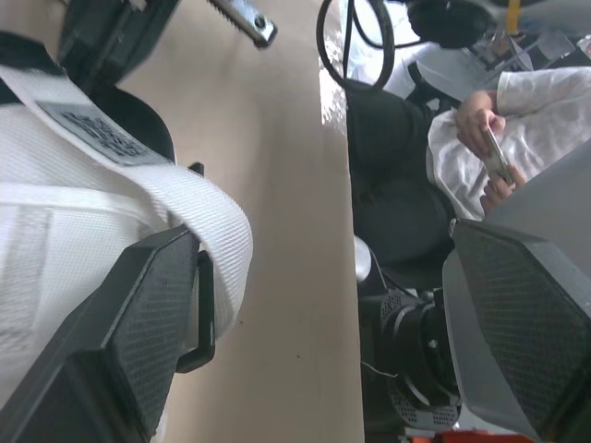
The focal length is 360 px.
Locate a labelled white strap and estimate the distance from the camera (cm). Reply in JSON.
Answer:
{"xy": [186, 195], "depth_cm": 10.3}

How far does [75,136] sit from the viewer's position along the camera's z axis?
98 mm

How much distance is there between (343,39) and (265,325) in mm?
290

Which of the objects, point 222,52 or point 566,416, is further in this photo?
point 222,52

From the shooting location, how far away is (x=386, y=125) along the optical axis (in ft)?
2.964

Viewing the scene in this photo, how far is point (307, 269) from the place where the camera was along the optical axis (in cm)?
22.0

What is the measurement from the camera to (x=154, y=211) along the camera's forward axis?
0.100m

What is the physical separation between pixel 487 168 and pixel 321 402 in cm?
80.2

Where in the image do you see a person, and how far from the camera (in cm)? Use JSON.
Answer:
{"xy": [480, 128], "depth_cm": 85.3}

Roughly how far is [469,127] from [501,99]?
0.507ft

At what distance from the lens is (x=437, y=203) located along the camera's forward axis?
834 millimetres

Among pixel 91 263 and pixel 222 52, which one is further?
pixel 222 52

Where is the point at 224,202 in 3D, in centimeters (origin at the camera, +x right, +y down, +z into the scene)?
(-2.3, -0.4, 11.3)

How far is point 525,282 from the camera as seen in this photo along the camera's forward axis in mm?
72

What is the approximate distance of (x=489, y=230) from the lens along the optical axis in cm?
8.8

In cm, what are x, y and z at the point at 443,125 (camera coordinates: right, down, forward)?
(36.7, -23.3, 92.8)

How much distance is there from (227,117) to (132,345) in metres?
0.198

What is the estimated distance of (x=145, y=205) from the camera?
101 millimetres

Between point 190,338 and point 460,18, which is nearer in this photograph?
point 190,338
